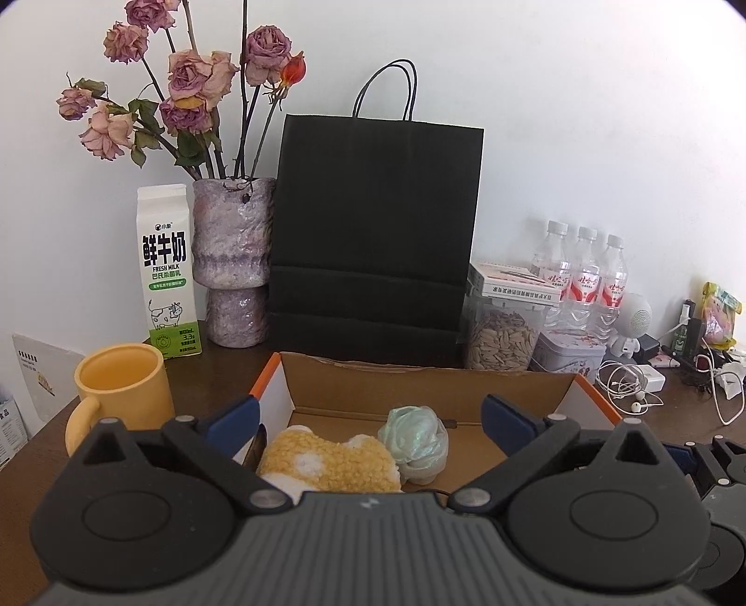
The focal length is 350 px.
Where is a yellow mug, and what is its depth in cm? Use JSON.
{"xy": [121, 392], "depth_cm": 22.7}
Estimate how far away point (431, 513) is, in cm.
5.4
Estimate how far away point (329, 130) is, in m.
0.39
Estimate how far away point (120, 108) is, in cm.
28.9
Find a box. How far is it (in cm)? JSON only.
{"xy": [420, 387], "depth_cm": 34.2}
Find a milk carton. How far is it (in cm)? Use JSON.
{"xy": [166, 275], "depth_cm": 39.1}
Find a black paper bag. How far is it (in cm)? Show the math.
Location: (373, 252)
Opposite edges: (274, 204), (473, 225)
Size in the image = √((473 − 274)² + (225 − 204)²) = 200 px
Actual size ≈ 24.9 cm
Depth = focal length × actual size ÷ size in the image = 350 × 24.9 ÷ 200 = 43.6 cm
